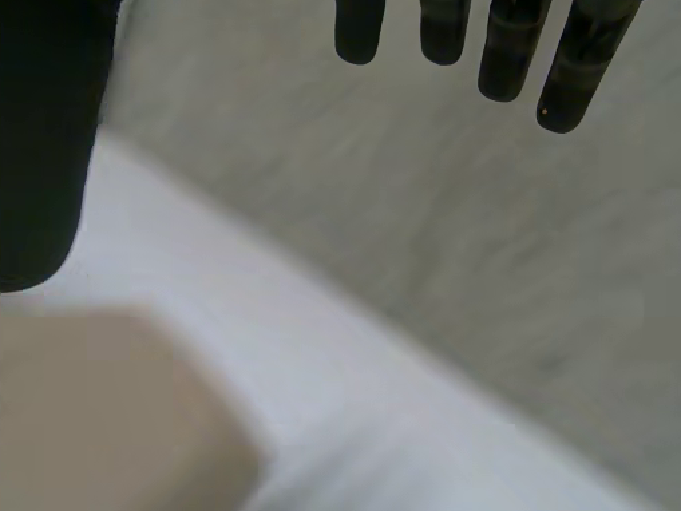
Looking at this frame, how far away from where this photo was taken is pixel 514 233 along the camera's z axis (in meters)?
0.572

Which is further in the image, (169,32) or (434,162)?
(169,32)

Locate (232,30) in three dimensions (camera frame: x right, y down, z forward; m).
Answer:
(-0.151, -0.315, 0.729)

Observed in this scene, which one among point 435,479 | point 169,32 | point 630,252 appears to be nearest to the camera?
point 435,479

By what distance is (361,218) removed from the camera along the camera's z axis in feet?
2.166

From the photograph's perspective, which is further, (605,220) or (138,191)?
(138,191)

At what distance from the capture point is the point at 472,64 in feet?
1.879

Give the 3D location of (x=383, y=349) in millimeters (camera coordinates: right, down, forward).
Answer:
(48, 104, 586)

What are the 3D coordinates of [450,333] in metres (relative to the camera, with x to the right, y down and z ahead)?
(0.128, 0.091, 0.618)

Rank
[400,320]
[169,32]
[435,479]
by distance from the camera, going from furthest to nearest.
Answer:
[169,32] → [400,320] → [435,479]

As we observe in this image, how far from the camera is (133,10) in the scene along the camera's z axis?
82.1cm

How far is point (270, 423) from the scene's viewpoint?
398 mm

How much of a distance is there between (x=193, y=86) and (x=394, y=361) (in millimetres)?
500

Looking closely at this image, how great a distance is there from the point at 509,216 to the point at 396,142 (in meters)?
0.158

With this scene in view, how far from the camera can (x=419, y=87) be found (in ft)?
1.991

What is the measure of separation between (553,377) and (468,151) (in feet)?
0.861

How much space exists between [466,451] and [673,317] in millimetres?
241

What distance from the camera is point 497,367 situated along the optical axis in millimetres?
595

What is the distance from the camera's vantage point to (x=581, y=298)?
54.5 cm

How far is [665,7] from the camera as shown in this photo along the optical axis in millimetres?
483

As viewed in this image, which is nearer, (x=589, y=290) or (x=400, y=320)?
(x=589, y=290)

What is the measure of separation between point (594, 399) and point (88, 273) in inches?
20.59

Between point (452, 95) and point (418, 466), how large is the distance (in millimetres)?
391
